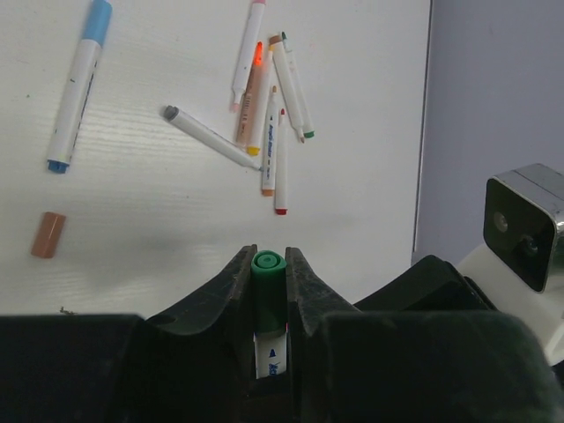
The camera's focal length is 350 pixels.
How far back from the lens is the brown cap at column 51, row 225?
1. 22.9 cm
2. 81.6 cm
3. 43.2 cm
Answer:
1
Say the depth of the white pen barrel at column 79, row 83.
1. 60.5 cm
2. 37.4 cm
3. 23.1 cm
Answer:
3
